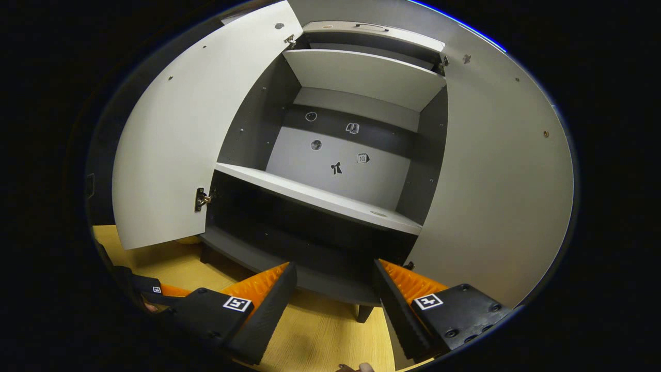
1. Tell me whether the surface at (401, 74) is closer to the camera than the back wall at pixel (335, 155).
Yes
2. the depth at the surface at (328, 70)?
40.8 cm
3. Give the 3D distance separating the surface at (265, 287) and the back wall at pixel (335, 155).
49.8 cm
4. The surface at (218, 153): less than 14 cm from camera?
No
